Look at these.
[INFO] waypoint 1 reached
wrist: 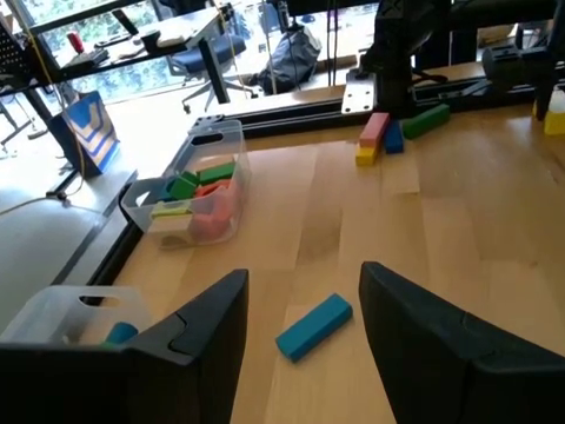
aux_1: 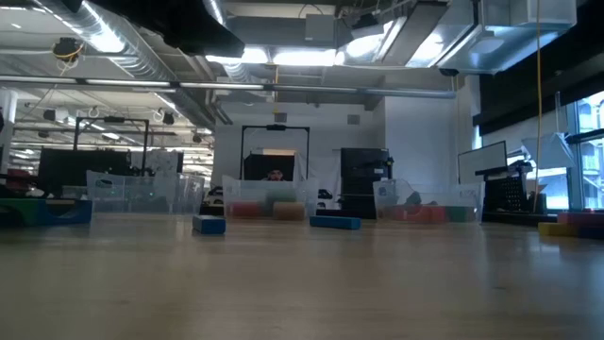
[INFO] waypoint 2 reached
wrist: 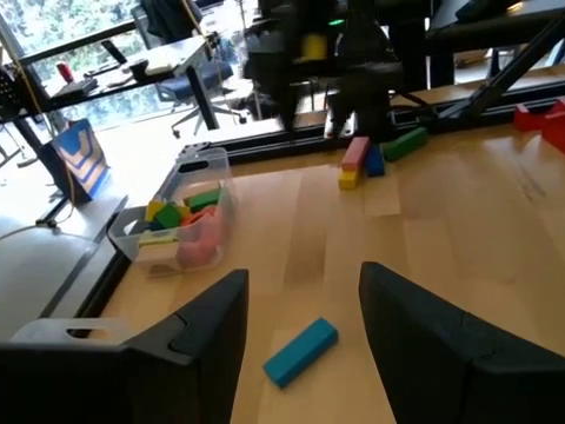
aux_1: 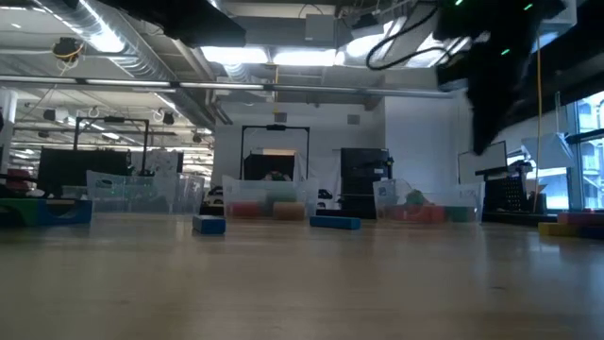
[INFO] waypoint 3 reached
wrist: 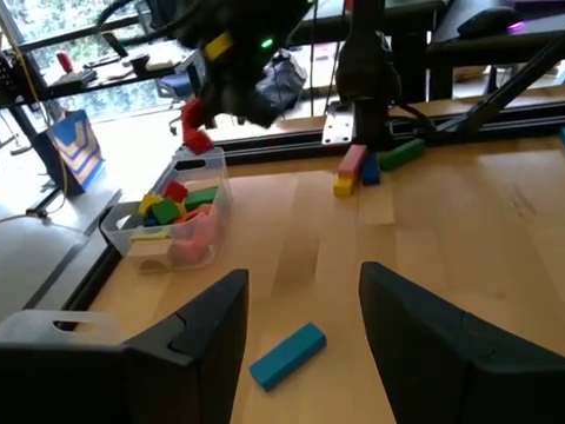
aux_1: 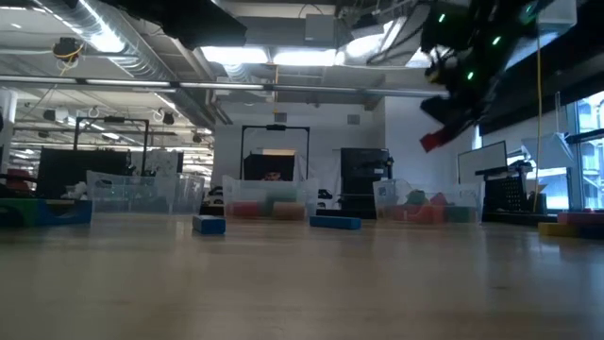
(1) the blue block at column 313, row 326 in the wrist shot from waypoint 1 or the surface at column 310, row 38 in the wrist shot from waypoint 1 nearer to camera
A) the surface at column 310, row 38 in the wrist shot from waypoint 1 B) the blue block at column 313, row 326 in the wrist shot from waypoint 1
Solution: B
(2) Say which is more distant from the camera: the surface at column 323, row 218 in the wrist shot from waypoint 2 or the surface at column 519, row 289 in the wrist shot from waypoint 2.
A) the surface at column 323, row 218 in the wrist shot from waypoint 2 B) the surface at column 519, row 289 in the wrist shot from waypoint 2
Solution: A
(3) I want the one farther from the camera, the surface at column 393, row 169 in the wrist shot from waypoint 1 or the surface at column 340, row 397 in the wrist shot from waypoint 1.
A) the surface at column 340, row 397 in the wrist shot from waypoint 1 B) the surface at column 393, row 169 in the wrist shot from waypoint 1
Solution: B
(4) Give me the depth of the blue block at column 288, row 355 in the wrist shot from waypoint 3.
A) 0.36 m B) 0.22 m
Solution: A
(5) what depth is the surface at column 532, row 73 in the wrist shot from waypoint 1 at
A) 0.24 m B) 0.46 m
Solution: B
